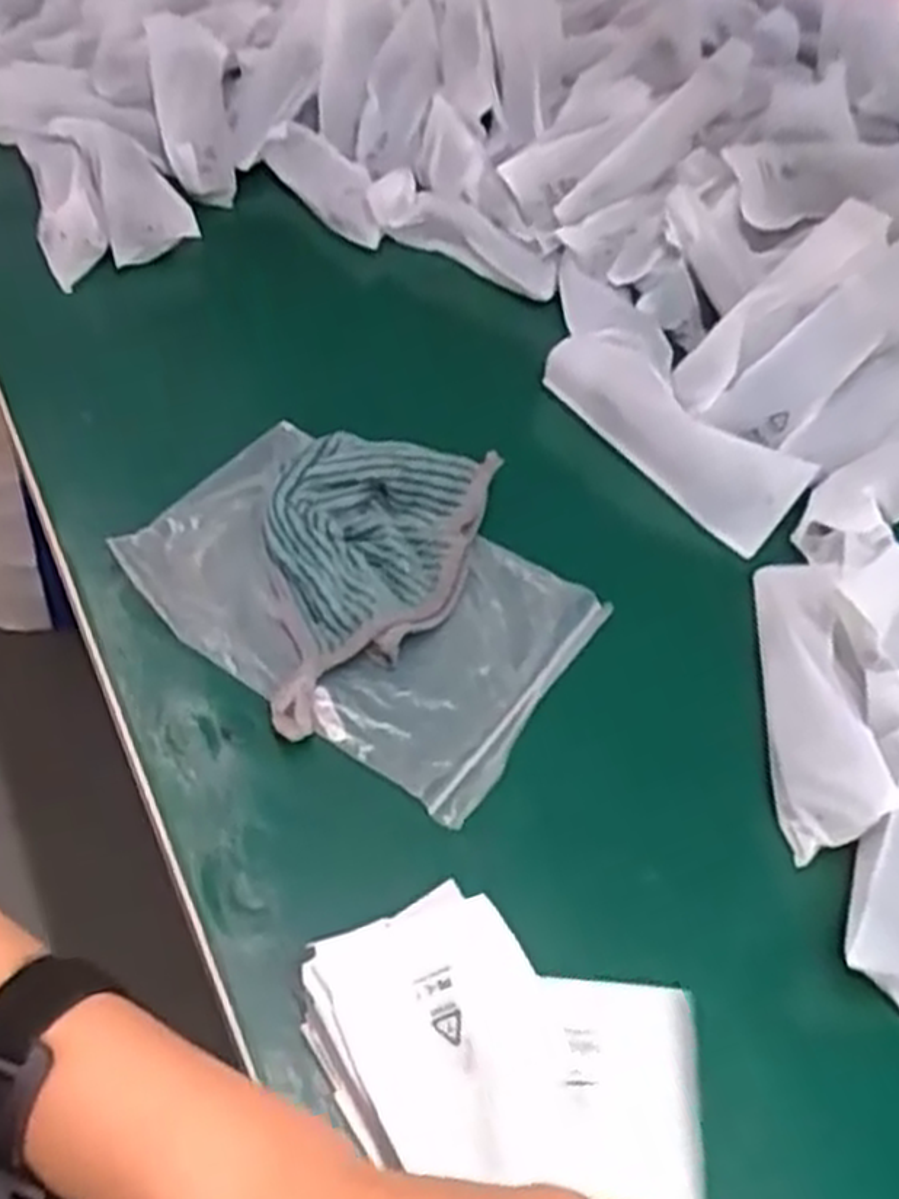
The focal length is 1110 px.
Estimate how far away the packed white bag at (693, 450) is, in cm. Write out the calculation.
Endpoints: (556, 345), (784, 517)
True span ≈ 16.0 cm
Apparent span = √((784 - 556)² + (517 - 345)²) = 286 px
Depth = focal length × true span / apparent span = 1110 × 16.0 / 286 = 62.1 cm
